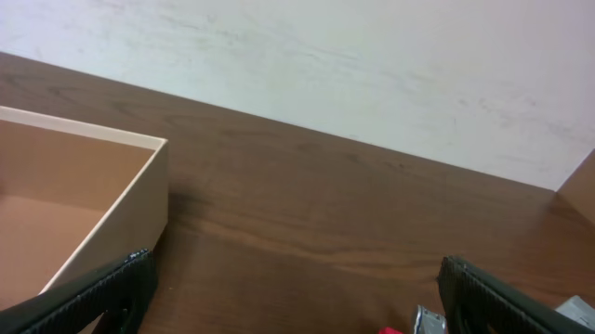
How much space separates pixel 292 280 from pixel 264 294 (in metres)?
0.03

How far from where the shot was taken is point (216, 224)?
0.34 metres

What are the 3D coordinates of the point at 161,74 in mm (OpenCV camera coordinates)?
(-263, -180, 592)

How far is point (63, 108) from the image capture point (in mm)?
472

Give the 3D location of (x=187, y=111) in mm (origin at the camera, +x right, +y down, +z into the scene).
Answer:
(-200, -101, 562)

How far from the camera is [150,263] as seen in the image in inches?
3.83

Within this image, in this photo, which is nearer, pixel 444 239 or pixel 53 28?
pixel 444 239

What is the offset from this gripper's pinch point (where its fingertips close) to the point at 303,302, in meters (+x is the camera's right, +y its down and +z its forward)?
(0.008, 0.093, 0.185)

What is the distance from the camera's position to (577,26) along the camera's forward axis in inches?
19.43

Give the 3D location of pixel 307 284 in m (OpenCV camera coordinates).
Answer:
(0.012, 0.117, 0.297)

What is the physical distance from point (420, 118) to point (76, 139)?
548mm

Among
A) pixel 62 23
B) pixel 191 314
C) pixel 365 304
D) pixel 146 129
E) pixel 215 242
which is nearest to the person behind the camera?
pixel 191 314

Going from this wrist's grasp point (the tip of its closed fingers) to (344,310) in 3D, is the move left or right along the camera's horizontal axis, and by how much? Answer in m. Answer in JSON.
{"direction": "right", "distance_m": 0.047}

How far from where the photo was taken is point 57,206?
0.30 meters

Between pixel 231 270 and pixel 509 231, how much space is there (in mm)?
429

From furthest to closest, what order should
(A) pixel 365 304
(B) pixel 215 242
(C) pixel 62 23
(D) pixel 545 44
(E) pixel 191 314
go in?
(C) pixel 62 23
(D) pixel 545 44
(B) pixel 215 242
(A) pixel 365 304
(E) pixel 191 314

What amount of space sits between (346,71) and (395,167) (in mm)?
200

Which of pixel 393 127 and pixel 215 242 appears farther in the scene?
pixel 393 127

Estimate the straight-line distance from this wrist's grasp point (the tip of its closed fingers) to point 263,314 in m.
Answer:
0.19

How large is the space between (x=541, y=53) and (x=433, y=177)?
277 millimetres

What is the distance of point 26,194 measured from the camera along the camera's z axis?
0.30 metres

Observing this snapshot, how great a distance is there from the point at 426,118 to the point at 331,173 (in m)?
0.24

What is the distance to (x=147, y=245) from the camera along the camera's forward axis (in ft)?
0.86

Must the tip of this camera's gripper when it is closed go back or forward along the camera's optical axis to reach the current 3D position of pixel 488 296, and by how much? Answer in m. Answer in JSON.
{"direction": "back", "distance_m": 0.023}

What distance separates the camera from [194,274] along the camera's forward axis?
27.9 centimetres

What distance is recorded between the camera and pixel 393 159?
1.940ft

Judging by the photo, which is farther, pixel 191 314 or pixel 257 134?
pixel 257 134
